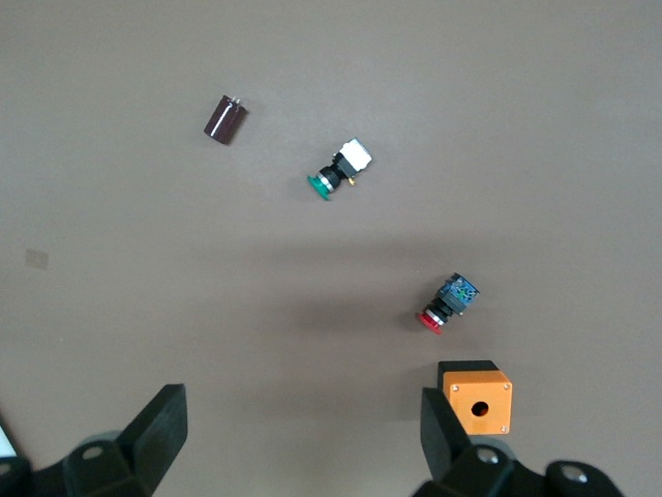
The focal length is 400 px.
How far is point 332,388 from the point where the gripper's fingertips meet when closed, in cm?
42.7

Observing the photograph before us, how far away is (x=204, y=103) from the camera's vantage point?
498 mm

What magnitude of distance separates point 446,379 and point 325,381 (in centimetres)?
16.6

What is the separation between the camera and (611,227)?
1.713ft

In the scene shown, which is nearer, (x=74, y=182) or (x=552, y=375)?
(x=74, y=182)

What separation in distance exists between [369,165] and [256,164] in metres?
0.145

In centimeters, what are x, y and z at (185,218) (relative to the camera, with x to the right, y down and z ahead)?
(-19.4, -4.1, 52.5)

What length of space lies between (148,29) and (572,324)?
2.201 ft

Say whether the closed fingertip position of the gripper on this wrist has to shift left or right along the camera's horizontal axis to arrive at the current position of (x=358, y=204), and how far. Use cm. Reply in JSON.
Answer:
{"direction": "right", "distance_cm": 4.3}

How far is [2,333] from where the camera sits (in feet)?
1.826

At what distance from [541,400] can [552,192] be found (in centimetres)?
29.5

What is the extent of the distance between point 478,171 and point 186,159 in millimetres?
373

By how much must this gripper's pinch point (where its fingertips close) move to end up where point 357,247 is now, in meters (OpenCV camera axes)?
(0.042, -0.063, 0.366)

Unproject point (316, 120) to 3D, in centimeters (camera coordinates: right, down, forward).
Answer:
(-2.2, -16.2, 50.1)

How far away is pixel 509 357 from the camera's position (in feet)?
1.827

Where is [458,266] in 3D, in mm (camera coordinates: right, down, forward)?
(167, 22, 533)

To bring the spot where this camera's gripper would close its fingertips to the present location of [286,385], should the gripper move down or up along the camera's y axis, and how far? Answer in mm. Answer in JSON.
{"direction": "down", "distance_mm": 133}

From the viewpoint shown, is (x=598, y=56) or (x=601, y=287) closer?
(x=598, y=56)

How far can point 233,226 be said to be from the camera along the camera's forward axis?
0.526 metres

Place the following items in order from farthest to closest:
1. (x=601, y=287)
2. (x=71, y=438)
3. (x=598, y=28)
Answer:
(x=71, y=438) > (x=601, y=287) > (x=598, y=28)

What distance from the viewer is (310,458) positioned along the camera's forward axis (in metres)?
0.588

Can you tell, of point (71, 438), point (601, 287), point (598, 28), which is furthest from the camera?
point (71, 438)

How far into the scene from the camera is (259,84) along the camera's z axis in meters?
0.494

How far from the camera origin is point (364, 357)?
55.8 centimetres

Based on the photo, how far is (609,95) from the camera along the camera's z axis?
1.617 ft

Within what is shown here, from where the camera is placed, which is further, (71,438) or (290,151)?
(71,438)

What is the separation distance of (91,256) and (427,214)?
0.452 meters
